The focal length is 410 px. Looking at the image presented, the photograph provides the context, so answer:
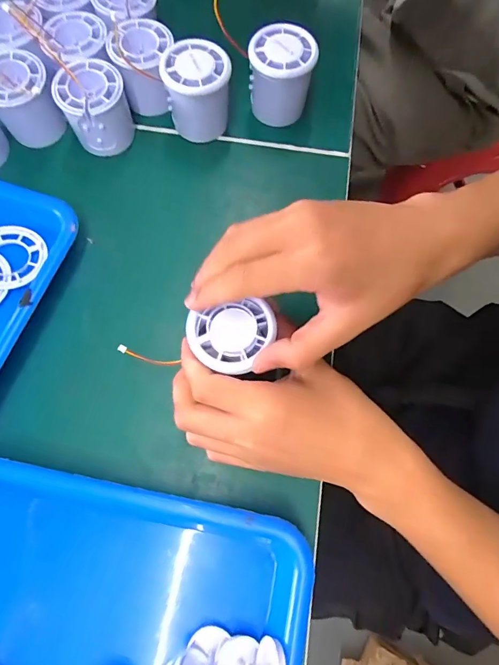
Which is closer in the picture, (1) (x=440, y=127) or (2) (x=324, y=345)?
(2) (x=324, y=345)

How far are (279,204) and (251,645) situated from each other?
1.102 ft

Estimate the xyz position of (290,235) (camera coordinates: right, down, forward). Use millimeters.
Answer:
(22, -51, 217)

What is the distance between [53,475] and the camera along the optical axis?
268mm

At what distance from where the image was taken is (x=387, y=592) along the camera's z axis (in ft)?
1.46

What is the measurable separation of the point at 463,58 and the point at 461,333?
0.40 m

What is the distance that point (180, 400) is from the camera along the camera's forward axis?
0.872 ft

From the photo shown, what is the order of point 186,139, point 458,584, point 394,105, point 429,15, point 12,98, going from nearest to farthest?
point 458,584
point 12,98
point 186,139
point 429,15
point 394,105

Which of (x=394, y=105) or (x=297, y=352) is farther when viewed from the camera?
(x=394, y=105)

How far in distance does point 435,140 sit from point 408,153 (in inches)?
1.61

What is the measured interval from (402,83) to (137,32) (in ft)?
1.52

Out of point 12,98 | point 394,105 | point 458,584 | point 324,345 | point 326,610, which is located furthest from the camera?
point 394,105

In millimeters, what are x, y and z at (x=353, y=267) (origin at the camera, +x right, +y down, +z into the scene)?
(54, -34, 213)

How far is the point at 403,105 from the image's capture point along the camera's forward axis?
2.101 ft

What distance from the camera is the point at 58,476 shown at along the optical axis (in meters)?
0.27

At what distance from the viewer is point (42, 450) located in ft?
0.99

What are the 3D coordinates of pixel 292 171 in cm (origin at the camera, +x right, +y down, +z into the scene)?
(4.0, -14.8, 37.5)

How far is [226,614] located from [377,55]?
75.3 centimetres

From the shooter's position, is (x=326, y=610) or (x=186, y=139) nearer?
(x=186, y=139)

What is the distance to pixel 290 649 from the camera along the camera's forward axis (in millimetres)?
244

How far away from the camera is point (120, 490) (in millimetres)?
265

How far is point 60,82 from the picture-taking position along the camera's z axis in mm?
323

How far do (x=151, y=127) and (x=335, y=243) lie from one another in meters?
0.26
